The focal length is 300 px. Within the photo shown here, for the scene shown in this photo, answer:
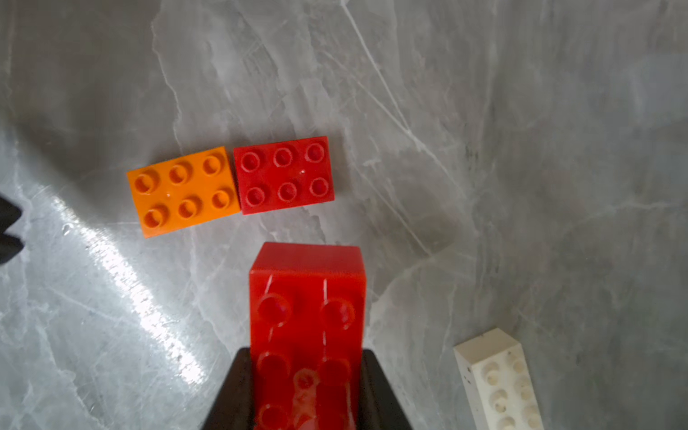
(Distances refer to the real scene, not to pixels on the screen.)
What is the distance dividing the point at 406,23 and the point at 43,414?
0.288 m

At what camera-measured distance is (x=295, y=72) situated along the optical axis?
0.165 m

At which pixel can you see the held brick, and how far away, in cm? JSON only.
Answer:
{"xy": [307, 295], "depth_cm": 8.2}

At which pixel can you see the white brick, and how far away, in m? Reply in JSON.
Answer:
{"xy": [500, 396], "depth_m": 0.188}

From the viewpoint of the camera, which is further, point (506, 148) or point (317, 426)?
point (506, 148)

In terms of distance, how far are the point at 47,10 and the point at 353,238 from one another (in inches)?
7.83

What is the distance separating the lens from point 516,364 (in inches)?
7.52

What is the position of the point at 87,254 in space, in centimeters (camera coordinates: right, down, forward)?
(-13.9, 2.0, 15.0)

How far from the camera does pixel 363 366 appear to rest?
0.294ft

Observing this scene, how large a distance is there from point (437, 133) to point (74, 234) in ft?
0.693

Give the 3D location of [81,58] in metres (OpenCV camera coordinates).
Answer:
(-0.138, -0.076, 0.139)

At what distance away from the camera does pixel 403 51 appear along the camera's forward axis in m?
0.178

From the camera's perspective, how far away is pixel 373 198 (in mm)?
183

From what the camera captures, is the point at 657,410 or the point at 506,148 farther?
the point at 657,410

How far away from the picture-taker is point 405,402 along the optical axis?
20.1 centimetres

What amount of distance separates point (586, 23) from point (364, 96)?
15.0 centimetres

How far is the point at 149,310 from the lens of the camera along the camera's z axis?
160 millimetres

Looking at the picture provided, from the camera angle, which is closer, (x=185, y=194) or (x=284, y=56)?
(x=185, y=194)

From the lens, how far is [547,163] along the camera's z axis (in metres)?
0.206
